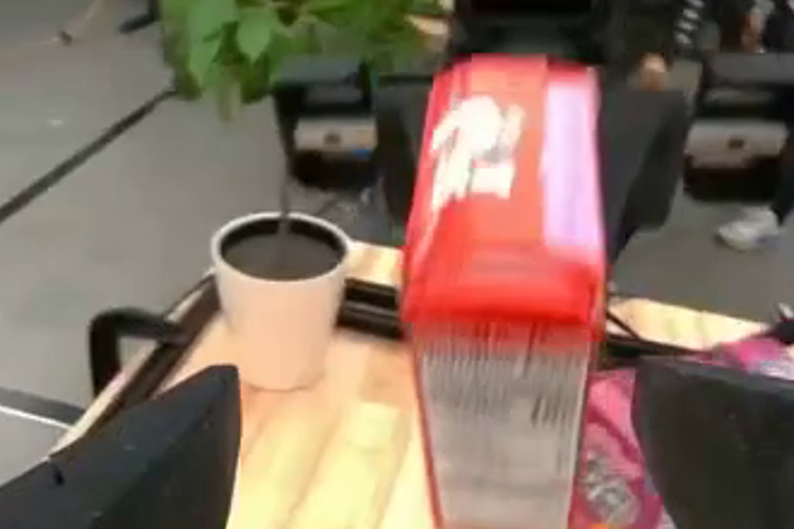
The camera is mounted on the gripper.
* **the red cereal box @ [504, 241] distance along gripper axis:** 3.6 centimetres
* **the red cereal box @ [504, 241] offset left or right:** Right 1.5 centimetres
